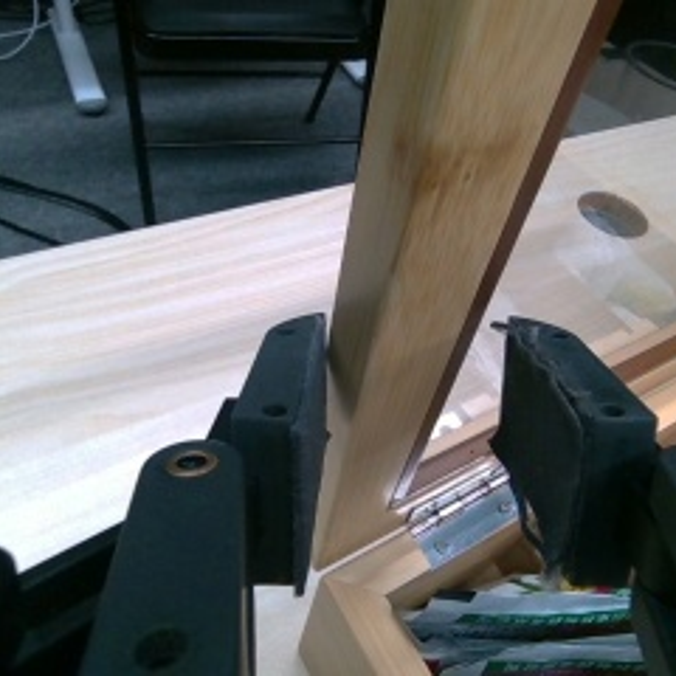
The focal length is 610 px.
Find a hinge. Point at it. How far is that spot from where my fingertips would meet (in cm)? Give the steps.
Where the fingertips would meet: pixel (418, 378), depth ~ 11.4 cm
Hinge: pixel (463, 514), depth ~ 17.3 cm
Ahead = object depth - fingertip depth = 17.3 - 11.4 = 5.9 cm
Right of the fingertips ~ 1.8 cm
Down from the fingertips ~ 4.2 cm
Total distance = sqrt(ahead**2 + right**2 + down**2) = sqrt(5.9**2 + 1.8**2 + 4.2**2) = 7.5 cm
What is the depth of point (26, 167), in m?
1.288
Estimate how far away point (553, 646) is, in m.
0.148
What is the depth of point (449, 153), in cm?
6.9
